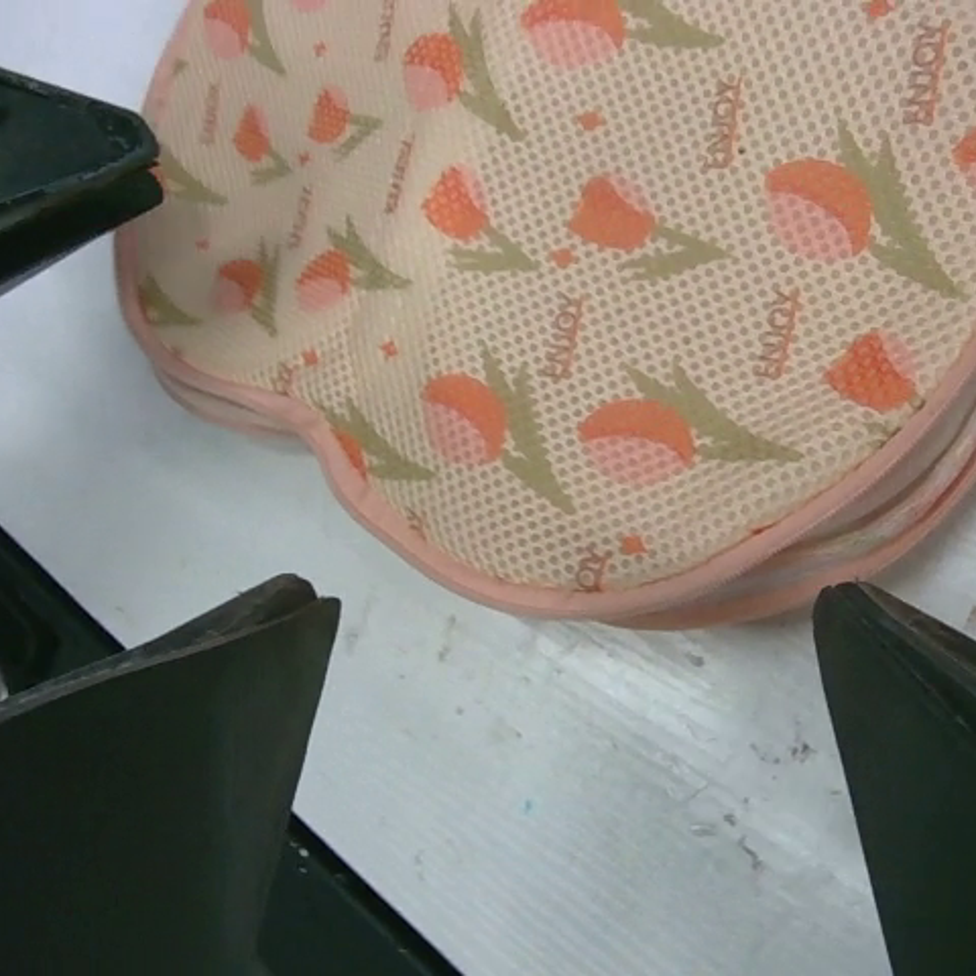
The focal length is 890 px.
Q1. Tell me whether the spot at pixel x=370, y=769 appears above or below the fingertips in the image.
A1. below

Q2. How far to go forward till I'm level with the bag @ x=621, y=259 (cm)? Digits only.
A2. 10.6

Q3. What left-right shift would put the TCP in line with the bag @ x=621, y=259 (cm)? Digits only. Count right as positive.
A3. 1.2

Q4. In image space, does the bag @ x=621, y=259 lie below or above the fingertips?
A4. above

